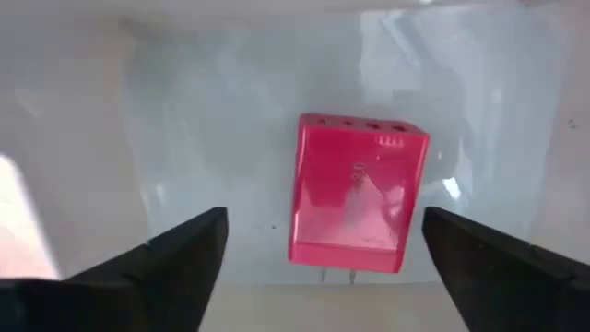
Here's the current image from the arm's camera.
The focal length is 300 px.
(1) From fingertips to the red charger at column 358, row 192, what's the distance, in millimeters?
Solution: 16 millimeters.
